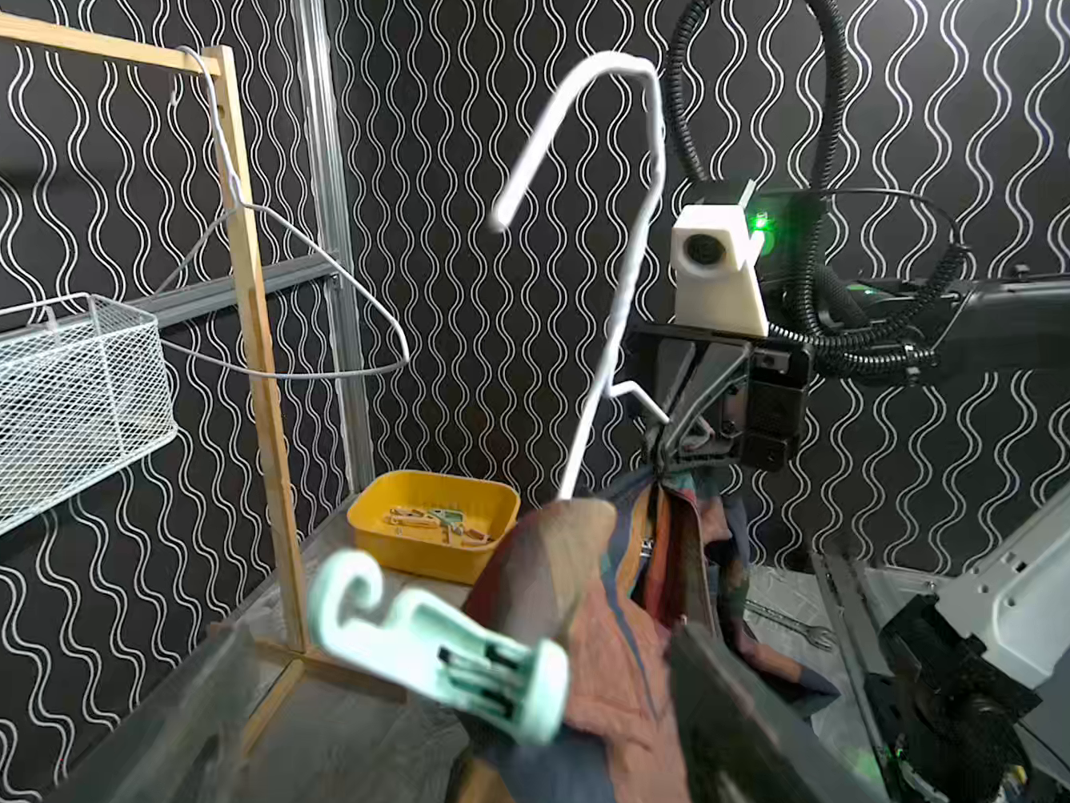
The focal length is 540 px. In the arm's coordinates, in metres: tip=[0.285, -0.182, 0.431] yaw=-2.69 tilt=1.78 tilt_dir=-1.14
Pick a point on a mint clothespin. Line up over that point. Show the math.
Mint clothespin: at (491, 676)
Going straight down, the gripper lands at: (462, 658)
Error right in the image ≈ 0.004 m
Error up in the image ≈ 0.005 m, after correcting for the viewing angle (in raw pixels, the point is below the landing spot)
Image right, in the arm's axes = (cos(yaw), sin(yaw)) = (cos(-2.69), sin(-2.69)) = (-0.900, -0.436)
Image up, in the arm's axes = (-sin(yaw), cos(yaw)) = (0.436, -0.900)
Move = error right · image right + error up · image up = 0.004 · (-0.900, -0.436) + 0.005 · (0.436, -0.900) = (-0.001, -0.006) m
New position = tip + move = (0.285, -0.182) + (-0.001, -0.006) = (0.284, -0.188) m
Length of the move = √((-0.001)² + (-0.006)²) = 0.006 m
Lined up before moving (within 0.02 m)? 0.006 < 0.02, so yes
